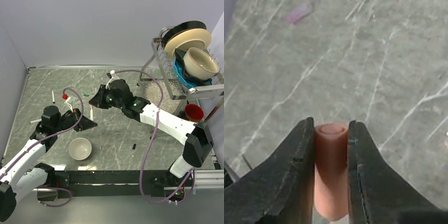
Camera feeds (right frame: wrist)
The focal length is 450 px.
I'd like to know the distance between the orange-red cap at (331, 177) and pixel (268, 196). -> 5.8cm
Taking depth into account, what's the distance between pixel (354, 55) and pixel (325, 68)? -> 4.4cm
How far is pixel (244, 155) away from pixel (317, 0)? -> 22.6cm
Of the orange-red cap at (331, 177) and pixel (325, 68), which one is farther from the camera? -> Pixel (325, 68)
i need the depth for pixel (317, 0) -> 51.4cm
For my depth test, please say which of pixel (254, 211) and pixel (260, 174) is the farther object. -> Pixel (260, 174)
